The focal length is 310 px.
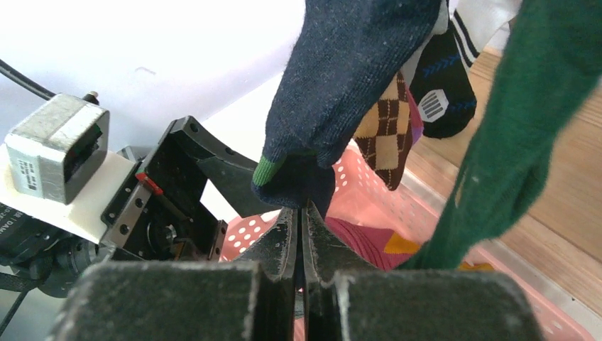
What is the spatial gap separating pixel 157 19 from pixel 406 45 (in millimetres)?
591

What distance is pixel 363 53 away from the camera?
0.10m

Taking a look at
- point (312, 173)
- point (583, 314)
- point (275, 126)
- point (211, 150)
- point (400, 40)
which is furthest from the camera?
point (583, 314)

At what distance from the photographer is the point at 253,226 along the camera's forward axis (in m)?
0.37

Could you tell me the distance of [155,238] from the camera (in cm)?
19.3

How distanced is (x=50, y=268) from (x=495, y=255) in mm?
414

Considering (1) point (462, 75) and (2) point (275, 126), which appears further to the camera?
(1) point (462, 75)

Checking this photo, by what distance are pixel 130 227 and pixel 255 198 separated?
9.9cm

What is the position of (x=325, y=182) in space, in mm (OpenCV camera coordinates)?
(10, 5, 143)

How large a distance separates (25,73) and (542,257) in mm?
753

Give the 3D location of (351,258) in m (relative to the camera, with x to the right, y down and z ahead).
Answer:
(0.012, 0.023, 0.080)

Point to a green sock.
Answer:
(526, 106)

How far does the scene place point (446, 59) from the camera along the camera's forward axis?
1.167ft

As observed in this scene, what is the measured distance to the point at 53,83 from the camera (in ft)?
1.69

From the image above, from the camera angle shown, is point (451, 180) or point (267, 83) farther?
point (267, 83)

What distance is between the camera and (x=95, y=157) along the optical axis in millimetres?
163

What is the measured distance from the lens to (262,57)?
0.70 metres

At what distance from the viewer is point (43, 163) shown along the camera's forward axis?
0.443 feet
